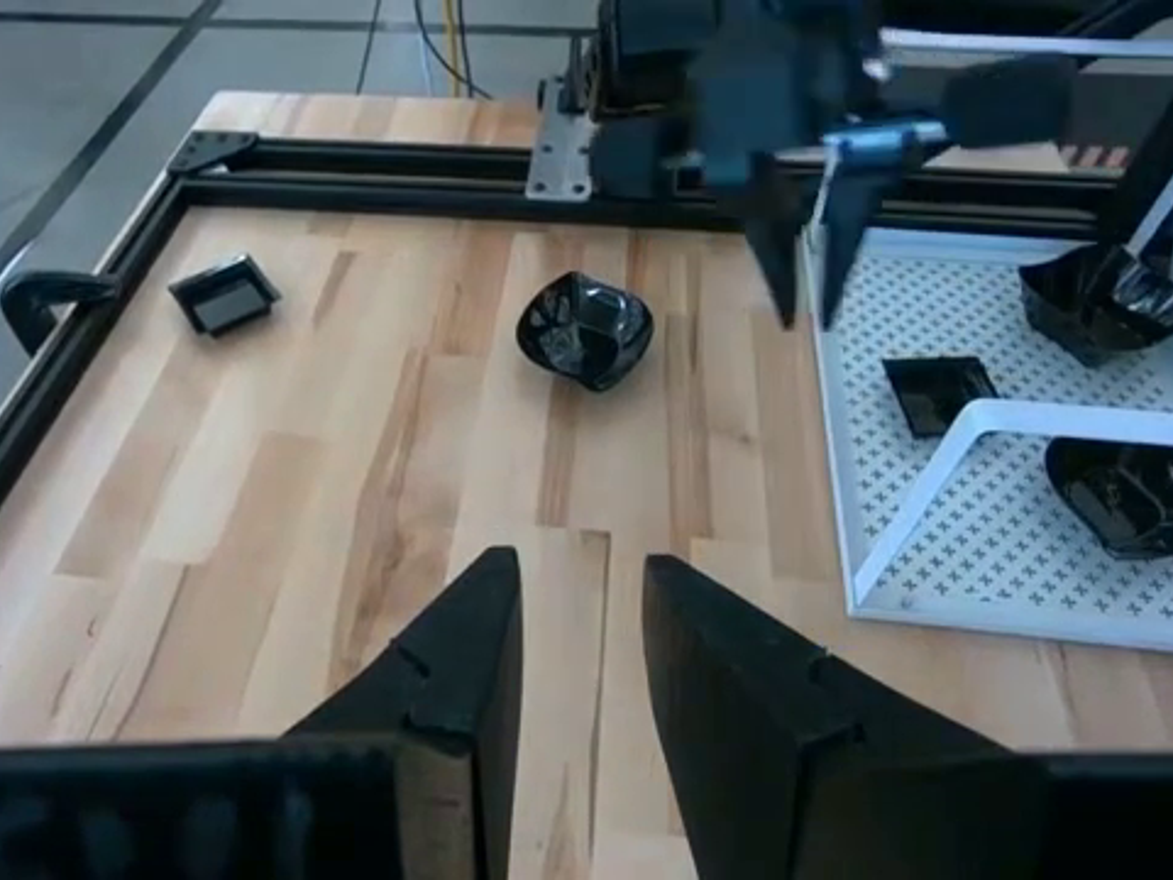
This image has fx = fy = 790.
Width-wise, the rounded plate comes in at 8cm.
